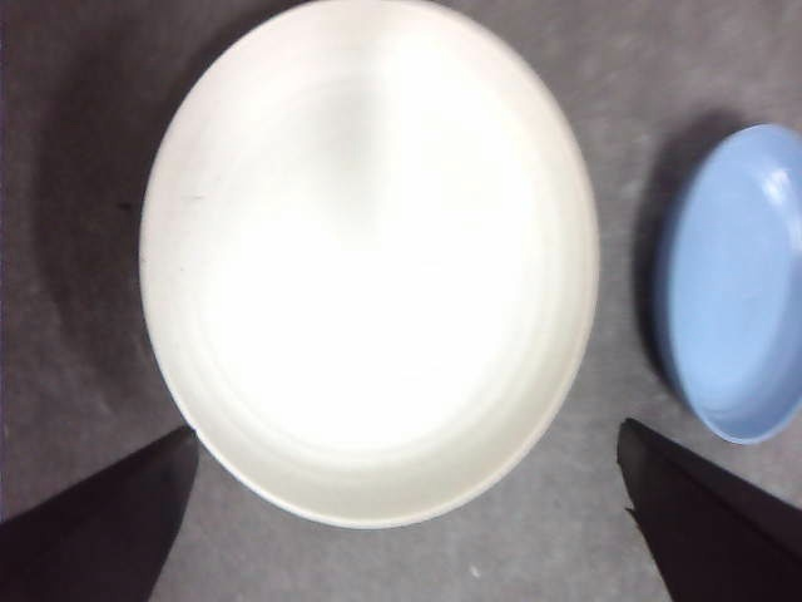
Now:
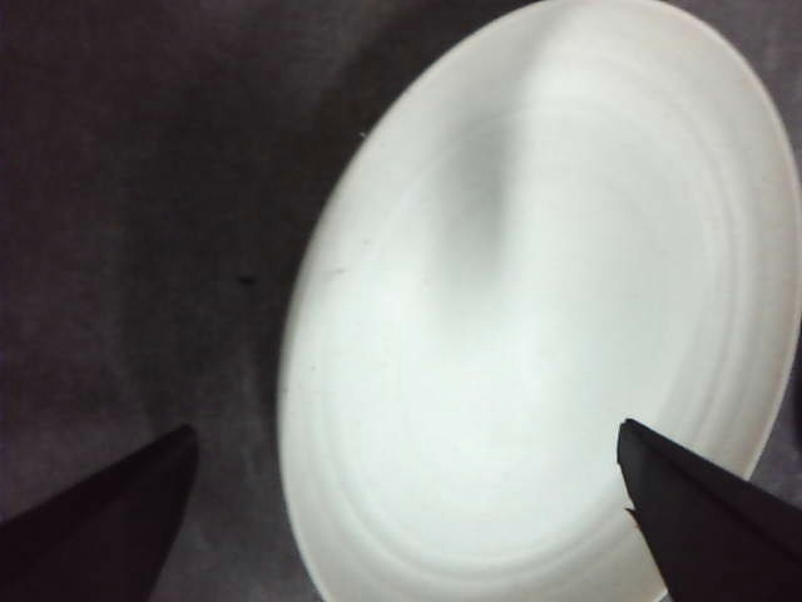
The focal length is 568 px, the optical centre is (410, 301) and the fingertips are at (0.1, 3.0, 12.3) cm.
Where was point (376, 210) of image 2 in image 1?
[223, 153]
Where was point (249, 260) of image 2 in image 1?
[127, 191]
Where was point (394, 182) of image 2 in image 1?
[237, 132]
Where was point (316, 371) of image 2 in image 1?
[185, 272]
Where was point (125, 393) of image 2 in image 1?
[37, 285]
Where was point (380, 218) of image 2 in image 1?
[229, 161]
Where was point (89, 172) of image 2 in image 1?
[6, 127]
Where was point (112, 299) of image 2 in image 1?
[24, 215]
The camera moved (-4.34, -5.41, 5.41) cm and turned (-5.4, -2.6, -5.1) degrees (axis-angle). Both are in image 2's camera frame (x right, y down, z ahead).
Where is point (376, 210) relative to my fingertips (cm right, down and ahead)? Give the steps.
In image 1: (223, 153)
Lens distortion: small
Without the rotation = (223, 153) rotated by (5.4, 2.6, 5.1) degrees = (262, 81)
Disparity in y = 81 - 210 = -129 px
Pixels from centre = 81 - 301 = -220 px
Depth = (focal length × move down - pixels from centre × move ahead) / disparity = (568 × (-5.41) - (-220) × 5.41) / (-129) = (-3072.88 - (-1190.2)) / (-129) = -1882.68 / (-129) = 14.6 cm
Right of the camera = (x - centre x) × depth / focal length = (376 - 410) × 14.6 / 568 = -0.9 cm
Down from the camera = (y - centre y) × depth / focal length = (210 - 301) × 14.6 / 568 = -2.3 cm
From the fingertips = (right, down, depth) - fingertips = (-0.9, -2.3, 14.6) - (0.1, 3.0, 12.3) = (-1.0, -5.3, 2.3) cm
Between the fingers? no
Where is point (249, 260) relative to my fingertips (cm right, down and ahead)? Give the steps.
In image 1: (127, 191)
Lens distortion: small
Without the rotation = (127, 191) rotated by (5.4, 2.6, 5.1) degrees = (165, 113)
Disparity in y = 113 - 260 = -147 px
Pixels from centre = 113 - 301 = -188 px
Depth = (focal length × move down - pixels from centre × move ahead) / disparity = (568 × (-5.41) - (-188) × 5.41) / (-147) = (-3072.88 - (-1017.08)) / (-147) = -2055.8 / (-147) = 14.0 cm
Right of the camera = (x - centre x) × depth / focal length = (249 - 410) × 14.0 / 568 = -4.0 cm
Down from the camera = (y - centre y) × depth / focal length = (260 - 301) × 14.0 / 568 = -1.0 cm
From the fingertips = (right, down, depth) - fingertips = (-4.0, -1.0, 14.0) - (0.1, 3.0, 12.3) = (-4.1, -4.0, 1.7) cm
Between the fingers? no
